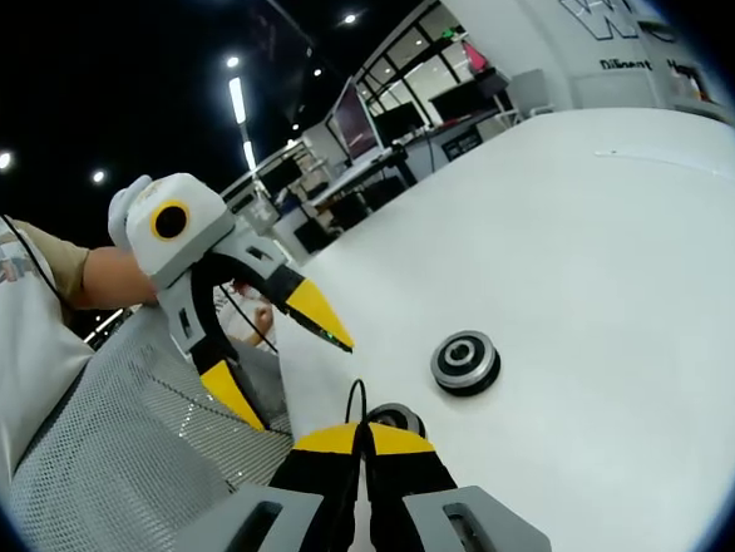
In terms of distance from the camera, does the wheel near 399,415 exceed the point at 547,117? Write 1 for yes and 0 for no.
0
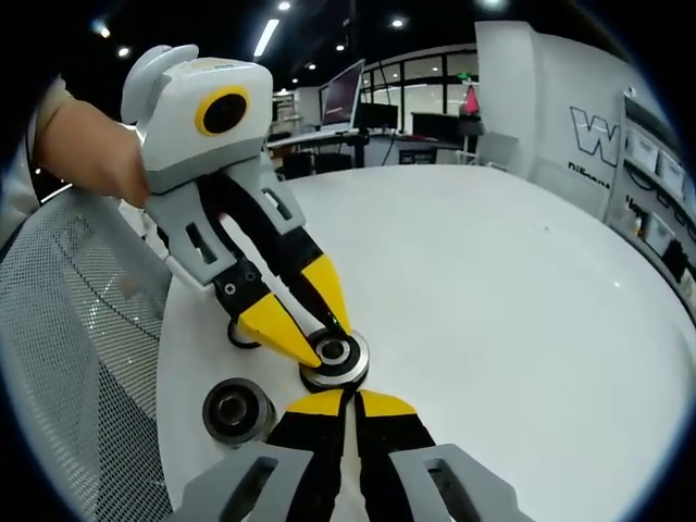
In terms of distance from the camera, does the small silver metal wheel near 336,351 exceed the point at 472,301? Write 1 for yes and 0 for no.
0
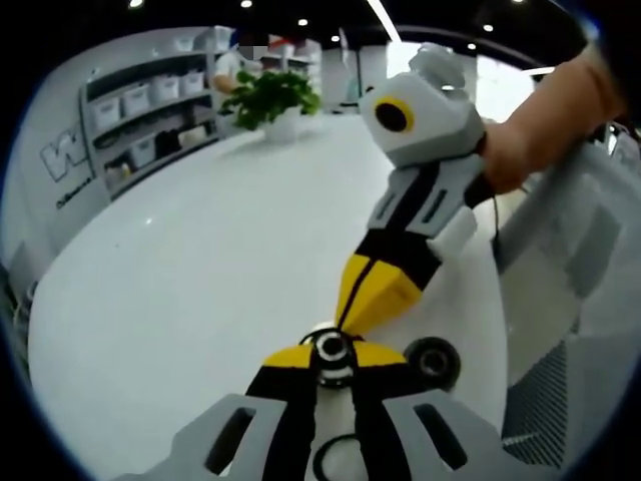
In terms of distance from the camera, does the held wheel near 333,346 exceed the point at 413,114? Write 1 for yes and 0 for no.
1
